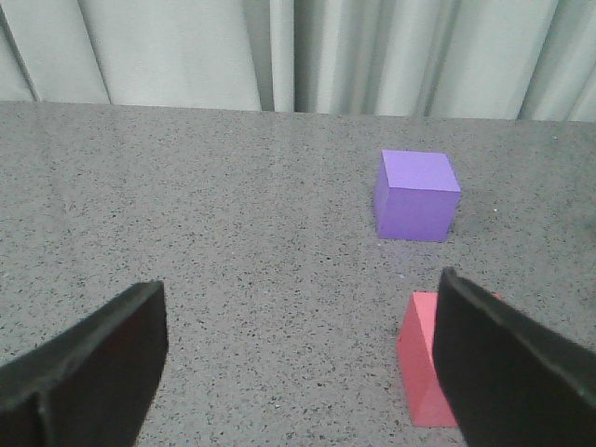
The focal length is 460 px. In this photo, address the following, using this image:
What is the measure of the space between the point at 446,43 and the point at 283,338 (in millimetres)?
452

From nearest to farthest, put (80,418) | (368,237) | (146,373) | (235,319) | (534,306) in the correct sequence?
(80,418)
(146,373)
(235,319)
(534,306)
(368,237)

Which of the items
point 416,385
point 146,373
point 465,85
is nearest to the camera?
point 146,373

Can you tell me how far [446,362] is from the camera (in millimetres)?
102

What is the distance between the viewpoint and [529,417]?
0.074 metres

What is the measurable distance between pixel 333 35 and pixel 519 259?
13.39 inches

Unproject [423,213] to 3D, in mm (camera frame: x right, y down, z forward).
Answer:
(110, 10, 402)

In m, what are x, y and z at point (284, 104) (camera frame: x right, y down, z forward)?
(-0.019, -0.132, 0.615)

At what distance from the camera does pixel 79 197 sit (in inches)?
17.62

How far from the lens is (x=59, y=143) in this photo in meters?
0.520

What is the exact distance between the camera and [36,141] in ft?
1.711

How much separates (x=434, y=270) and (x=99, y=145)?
38.6cm

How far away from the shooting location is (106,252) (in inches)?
15.42

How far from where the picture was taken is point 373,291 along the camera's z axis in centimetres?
37.1

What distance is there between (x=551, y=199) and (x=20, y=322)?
0.499 meters

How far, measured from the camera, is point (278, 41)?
564 mm

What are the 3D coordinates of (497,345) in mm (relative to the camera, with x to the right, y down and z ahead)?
(36, 26, 84)

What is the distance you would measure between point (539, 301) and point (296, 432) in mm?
225

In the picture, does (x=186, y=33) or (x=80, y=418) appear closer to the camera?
(x=80, y=418)

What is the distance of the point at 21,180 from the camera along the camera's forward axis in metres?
0.465

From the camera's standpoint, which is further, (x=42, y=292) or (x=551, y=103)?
(x=551, y=103)

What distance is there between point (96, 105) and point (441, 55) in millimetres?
456
